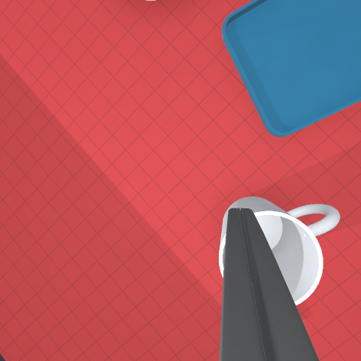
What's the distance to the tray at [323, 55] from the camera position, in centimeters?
20.7 centimeters.

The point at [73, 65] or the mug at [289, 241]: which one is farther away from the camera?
The point at [73, 65].

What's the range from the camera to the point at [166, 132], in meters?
0.261 meters.

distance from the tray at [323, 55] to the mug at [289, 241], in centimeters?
22.0 centimeters.

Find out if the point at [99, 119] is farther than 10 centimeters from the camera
Yes.

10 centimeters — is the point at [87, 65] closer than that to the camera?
No.

